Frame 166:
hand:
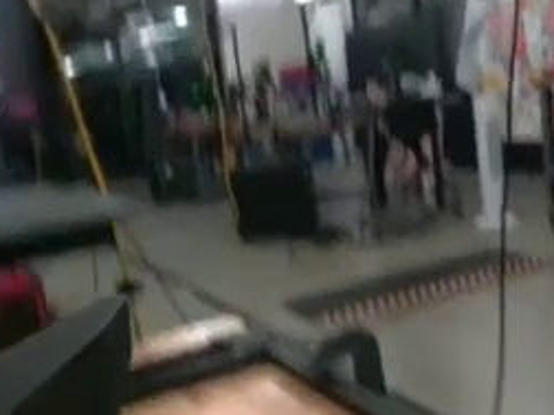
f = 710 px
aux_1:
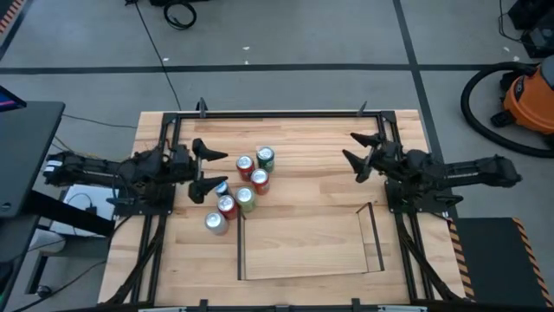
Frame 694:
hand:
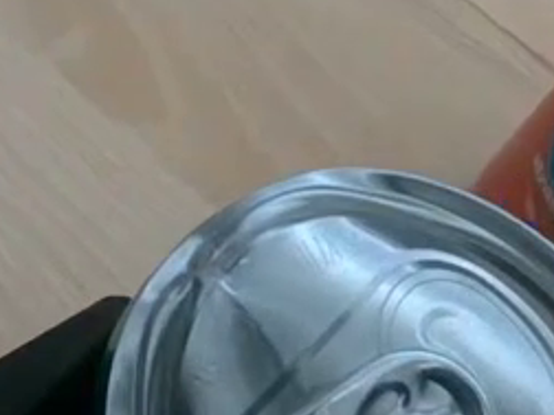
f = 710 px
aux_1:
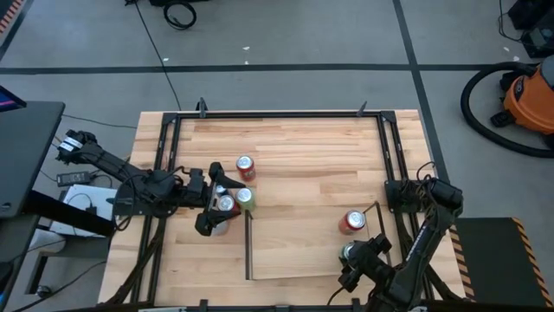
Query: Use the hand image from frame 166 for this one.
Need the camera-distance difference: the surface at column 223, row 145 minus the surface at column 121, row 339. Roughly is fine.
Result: Close to 5.5m.
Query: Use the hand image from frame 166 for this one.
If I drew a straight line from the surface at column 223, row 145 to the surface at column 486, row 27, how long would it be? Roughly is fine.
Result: Just about 2.2m.
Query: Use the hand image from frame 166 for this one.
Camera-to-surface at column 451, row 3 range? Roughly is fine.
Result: It's 5.1m away.
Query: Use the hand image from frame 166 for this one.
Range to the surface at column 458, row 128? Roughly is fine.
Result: That's 5.3m.
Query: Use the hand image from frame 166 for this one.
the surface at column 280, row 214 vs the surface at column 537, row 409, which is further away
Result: The surface at column 280, row 214 is further away.
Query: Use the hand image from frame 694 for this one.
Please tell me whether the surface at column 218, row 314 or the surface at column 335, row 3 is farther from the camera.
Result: It would be the surface at column 335, row 3.
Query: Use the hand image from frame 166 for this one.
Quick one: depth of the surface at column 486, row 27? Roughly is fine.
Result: Somewhere near 5.1m.
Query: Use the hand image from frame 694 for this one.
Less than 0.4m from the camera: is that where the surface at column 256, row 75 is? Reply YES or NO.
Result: YES
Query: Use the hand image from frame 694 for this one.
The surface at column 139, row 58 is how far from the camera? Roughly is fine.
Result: Roughly 0.2m.
